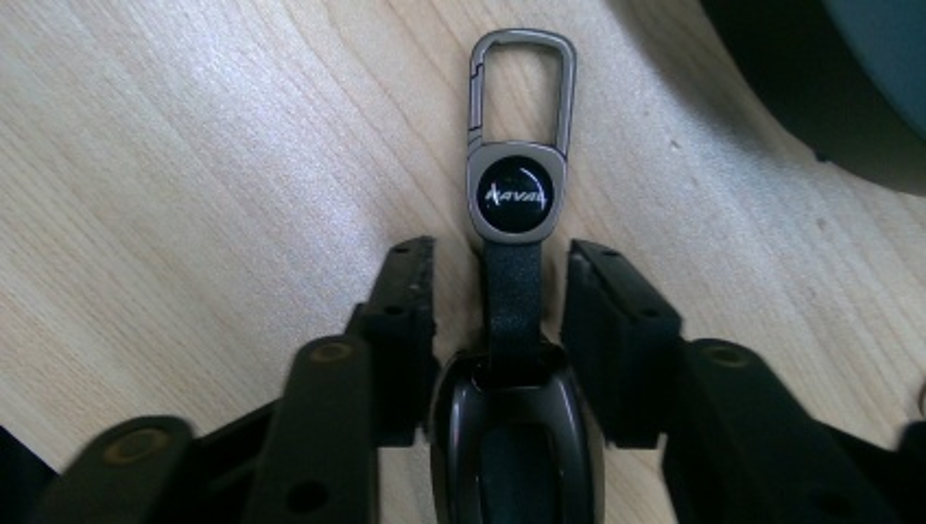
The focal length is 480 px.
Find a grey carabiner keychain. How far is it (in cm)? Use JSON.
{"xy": [516, 169], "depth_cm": 8.2}
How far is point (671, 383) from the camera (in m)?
0.070
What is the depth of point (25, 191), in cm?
10.6
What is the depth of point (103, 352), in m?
0.118
